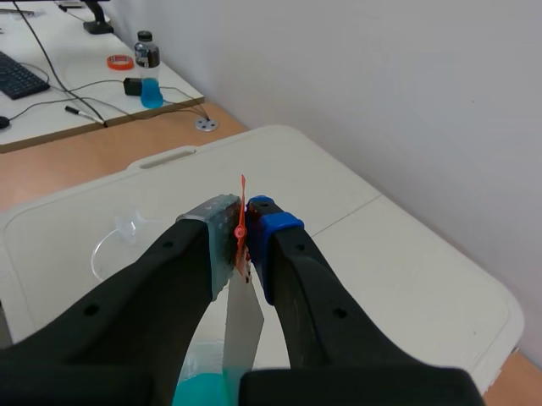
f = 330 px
the surface at (104,351) ↔ the surface at (307,287) distance ... 4 centimetres
the surface at (276,84) range from camera ... 87 centimetres
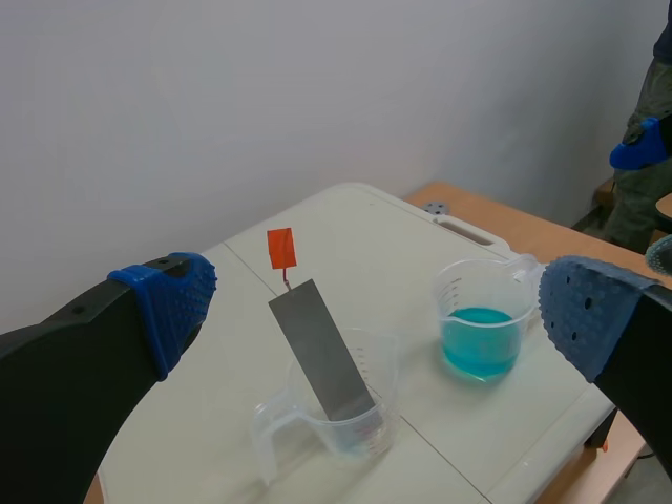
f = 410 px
the surface at (200,439) ↔ the surface at (269,150) distance ... 48 centimetres
the surface at (200,439) range from camera ... 41 centimetres
